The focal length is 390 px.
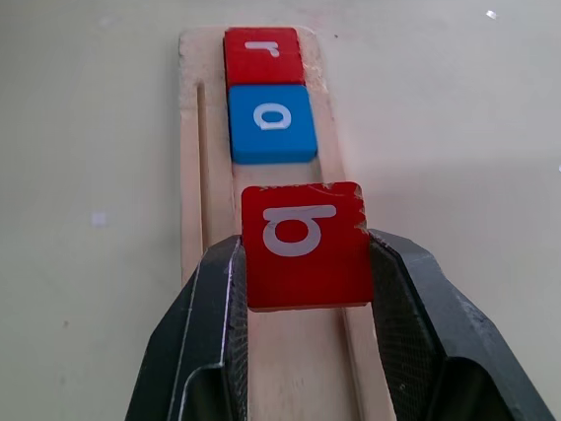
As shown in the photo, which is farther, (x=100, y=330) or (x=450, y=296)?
(x=100, y=330)

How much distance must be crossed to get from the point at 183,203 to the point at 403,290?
8.8cm

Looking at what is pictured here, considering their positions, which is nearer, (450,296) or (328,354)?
(450,296)

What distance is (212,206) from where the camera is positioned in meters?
0.14

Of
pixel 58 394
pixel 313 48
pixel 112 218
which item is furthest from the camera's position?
pixel 313 48

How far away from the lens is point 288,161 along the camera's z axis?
0.15 metres

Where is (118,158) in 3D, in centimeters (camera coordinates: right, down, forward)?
(-6.2, -2.0, 14.6)

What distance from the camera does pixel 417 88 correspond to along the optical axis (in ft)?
0.54

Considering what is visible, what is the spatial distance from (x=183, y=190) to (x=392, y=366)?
0.09 m

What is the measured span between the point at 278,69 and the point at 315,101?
0.065 feet

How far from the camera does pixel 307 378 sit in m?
0.12

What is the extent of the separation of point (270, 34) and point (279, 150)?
0.06 meters

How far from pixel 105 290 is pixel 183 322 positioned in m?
0.07

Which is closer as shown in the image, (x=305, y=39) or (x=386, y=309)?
(x=386, y=309)

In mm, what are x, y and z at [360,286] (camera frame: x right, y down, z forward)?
(19, 18, 92)

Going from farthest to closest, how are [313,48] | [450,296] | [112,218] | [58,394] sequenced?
[313,48], [112,218], [58,394], [450,296]

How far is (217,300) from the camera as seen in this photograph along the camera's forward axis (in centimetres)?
6.9

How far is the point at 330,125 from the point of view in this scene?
6.09 inches

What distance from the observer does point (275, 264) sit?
3.65 inches

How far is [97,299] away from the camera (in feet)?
0.41

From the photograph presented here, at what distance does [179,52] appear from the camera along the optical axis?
0.17 metres

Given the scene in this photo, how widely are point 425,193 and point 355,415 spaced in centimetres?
8.0

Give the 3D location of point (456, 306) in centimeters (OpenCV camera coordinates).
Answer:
(2.9, 1.6, 6.4)
